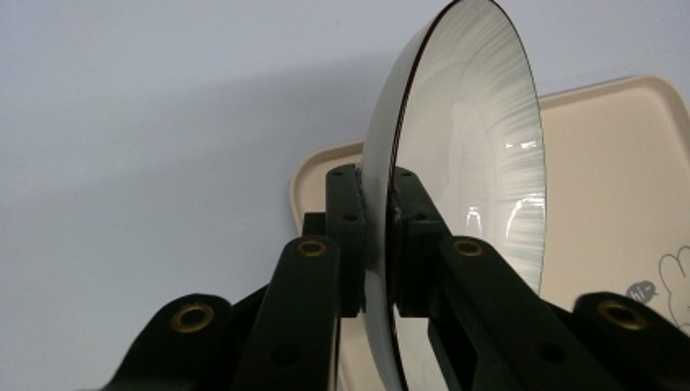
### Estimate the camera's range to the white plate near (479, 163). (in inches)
7

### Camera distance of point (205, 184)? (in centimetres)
24

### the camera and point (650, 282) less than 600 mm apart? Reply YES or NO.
YES.

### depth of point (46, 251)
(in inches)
8

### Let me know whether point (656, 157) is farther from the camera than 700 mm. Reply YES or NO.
NO.

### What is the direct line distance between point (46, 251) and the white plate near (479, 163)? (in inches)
10

